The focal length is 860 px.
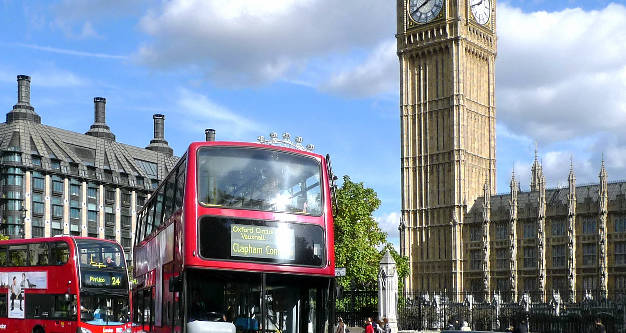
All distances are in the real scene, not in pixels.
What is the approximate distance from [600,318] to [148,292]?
19932 millimetres

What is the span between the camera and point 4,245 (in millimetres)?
28581

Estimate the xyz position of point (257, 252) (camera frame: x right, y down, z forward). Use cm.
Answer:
(-82, 127, 1255)

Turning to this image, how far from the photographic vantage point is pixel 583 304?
33837 millimetres

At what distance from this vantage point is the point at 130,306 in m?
27.8

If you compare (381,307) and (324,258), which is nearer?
(324,258)

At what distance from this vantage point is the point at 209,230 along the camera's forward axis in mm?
12466

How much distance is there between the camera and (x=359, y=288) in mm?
38824

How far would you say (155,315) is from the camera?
1569 cm

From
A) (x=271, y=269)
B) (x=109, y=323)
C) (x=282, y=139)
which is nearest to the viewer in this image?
(x=271, y=269)

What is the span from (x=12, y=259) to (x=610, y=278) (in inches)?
2503

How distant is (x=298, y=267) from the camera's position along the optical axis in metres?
12.6

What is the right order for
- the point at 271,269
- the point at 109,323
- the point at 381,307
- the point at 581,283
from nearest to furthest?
the point at 271,269 < the point at 109,323 < the point at 381,307 < the point at 581,283

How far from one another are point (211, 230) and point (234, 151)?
1.34m

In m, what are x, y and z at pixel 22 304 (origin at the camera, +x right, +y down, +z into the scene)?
(-9.66, 4.59, 27.75)

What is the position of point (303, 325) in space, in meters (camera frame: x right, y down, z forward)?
(-0.15, 2.41, 12.89)

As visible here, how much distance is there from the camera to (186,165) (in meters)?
13.1

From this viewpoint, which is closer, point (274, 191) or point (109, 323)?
point (274, 191)

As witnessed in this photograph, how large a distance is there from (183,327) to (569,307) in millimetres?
25234

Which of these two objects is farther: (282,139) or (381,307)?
(282,139)

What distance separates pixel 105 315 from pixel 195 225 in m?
15.4

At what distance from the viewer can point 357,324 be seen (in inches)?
1536

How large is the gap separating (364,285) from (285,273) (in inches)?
1054
